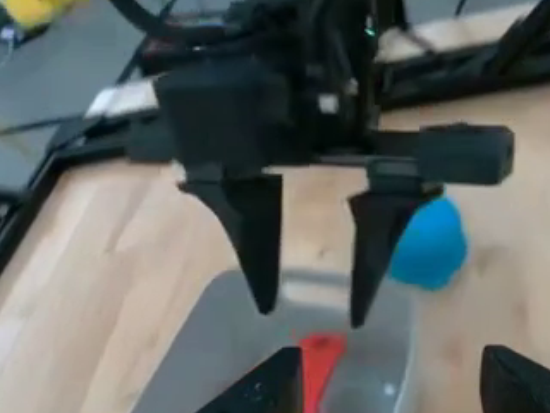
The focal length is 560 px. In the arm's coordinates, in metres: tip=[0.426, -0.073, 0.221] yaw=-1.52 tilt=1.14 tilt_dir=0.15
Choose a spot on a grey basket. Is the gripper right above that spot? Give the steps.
Grey basket: at (227, 338)
Spot straight below the gripper: below the picture
Gap right in the picture ≈ -0.126 m
Gap up in the picture ≈ 0.171 m
Picture right, in the arm's axes = (cos(yaw), sin(yaw)) = (cos(-1.52), sin(-1.52)) = (0.051, -0.999)
Picture up, in the arm's axes = (-sin(yaw), cos(yaw)) = (0.999, 0.051)
Move = gap right · picture right + gap up · picture up = -0.126 · (0.051, -0.999) + 0.171 · (0.999, 0.051) = (0.164, 0.135) m
Target = tip + move = (0.426, -0.073) + (0.164, 0.135) = (0.590, 0.062) m
Length of the move = √(0.164² + 0.135²) = 0.212 m
Lined up (within 0.02 m)? 0.212 ≥ 0.02, so no
